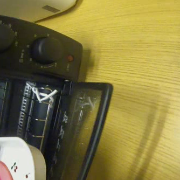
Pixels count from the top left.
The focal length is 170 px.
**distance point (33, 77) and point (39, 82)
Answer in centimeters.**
1.1

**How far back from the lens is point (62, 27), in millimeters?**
317

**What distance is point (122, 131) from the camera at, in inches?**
7.6

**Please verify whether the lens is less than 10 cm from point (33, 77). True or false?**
False.

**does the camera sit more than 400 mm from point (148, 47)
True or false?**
False.

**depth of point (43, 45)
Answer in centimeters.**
19.6

